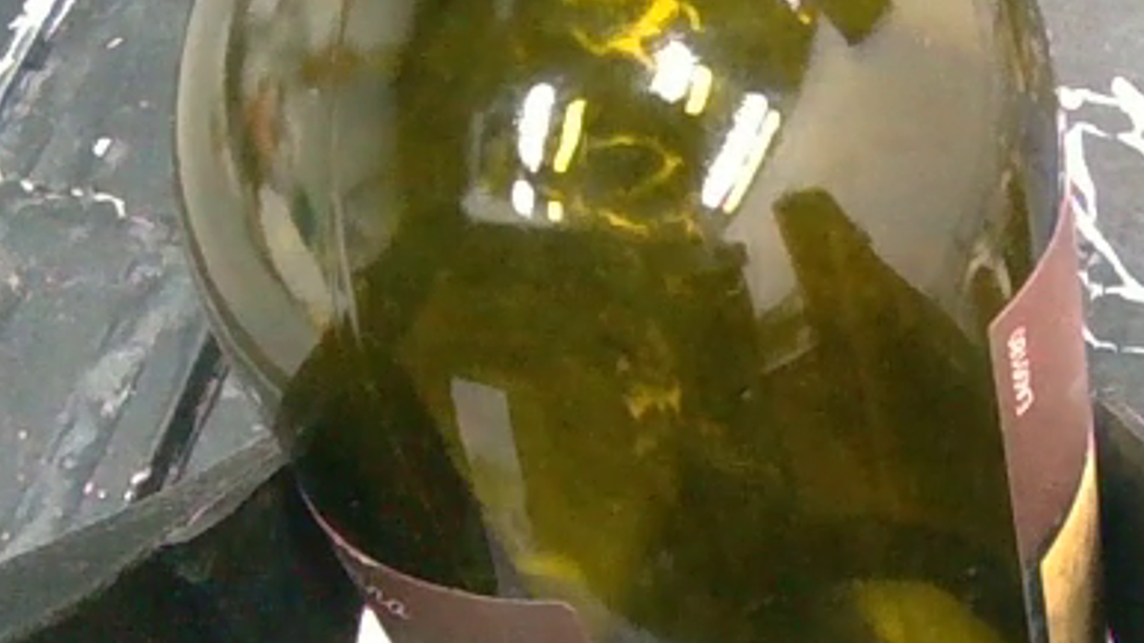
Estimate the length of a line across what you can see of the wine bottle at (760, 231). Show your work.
Real size: about 6.4 cm
Edge pixels: (202, 278), (1065, 206)
Size in pixels = sqrt((1065 - 202)^2 + (278 - 206)^2) = 866 px
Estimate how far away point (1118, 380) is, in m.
0.273
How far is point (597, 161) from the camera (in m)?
0.080
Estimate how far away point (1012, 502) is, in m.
0.102
